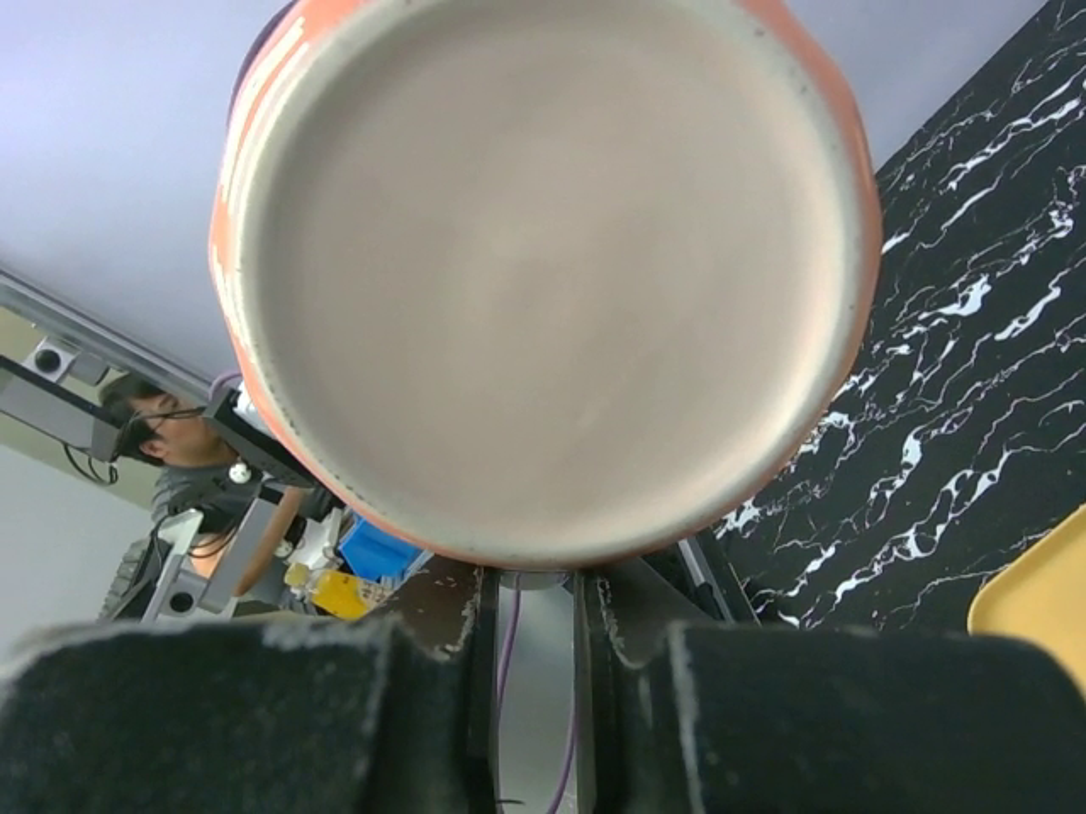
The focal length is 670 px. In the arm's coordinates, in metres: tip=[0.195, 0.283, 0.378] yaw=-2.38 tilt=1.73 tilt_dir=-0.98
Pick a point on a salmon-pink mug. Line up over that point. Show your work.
Salmon-pink mug: at (545, 253)
Where the gripper would land: below the picture
Error right in the picture ≈ 0.053 m
Error up in the picture ≈ -0.027 m, after correcting for the viewing angle (in raw pixels, the point is above the landing spot)
Picture right, in the arm's axes = (cos(yaw), sin(yaw)) = (cos(-2.38), sin(-2.38)) = (-0.724, -0.690)
Picture up, in the arm's axes = (-sin(yaw), cos(yaw)) = (0.690, -0.724)
Move = error right × picture right + error up × picture up = 0.053 × (-0.724, -0.690) + (-0.027) × (0.690, -0.724) = (-0.057, -0.017) m
Goal = tip + move = (0.195, 0.283) + (-0.057, -0.017) = (0.138, 0.266) m
Length of the move = √((-0.057)² + (-0.017)²) = 0.059 m
Lined up before the move (within 0.02 m)? 0.059 ≥ 0.02, so no
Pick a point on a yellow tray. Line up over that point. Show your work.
Yellow tray: at (1035, 602)
Where the gripper would land: below the picture
Error right in the picture ≈ 0.034 m
Error up in the picture ≈ 0.134 m
Picture right, in the arm's axes = (cos(yaw), sin(yaw)) = (cos(-2.38), sin(-2.38)) = (-0.724, -0.690)
Picture up, in the arm's axes = (-sin(yaw), cos(yaw)) = (0.690, -0.724)
Move = error right × picture right + error up × picture up = 0.034 × (-0.724, -0.690) + 0.134 × (0.690, -0.724) = (0.068, -0.120) m
Goal = tip + move = (0.195, 0.283) + (0.068, -0.120) = (0.263, 0.163) m
Length of the move = √(0.068² + (-0.120)²) = 0.138 m
Lined up before the move (within 0.02 m)? 0.138 ≥ 0.02, so no
